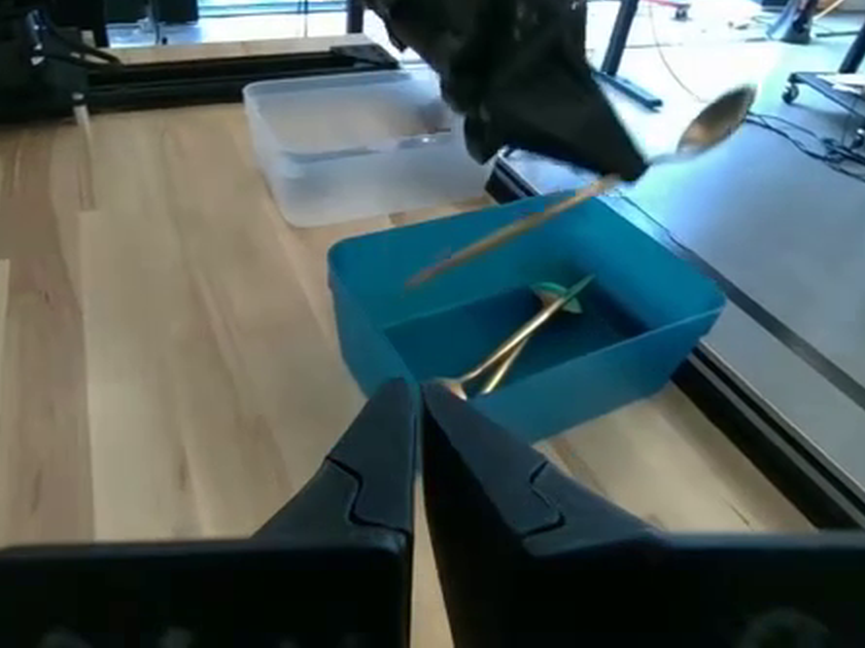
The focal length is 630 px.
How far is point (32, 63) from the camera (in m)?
0.57
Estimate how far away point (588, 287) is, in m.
0.41
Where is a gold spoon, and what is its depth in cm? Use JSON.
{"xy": [718, 121], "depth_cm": 27.2}
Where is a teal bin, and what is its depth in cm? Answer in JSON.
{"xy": [605, 355], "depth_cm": 29.4}
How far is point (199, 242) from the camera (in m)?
0.45
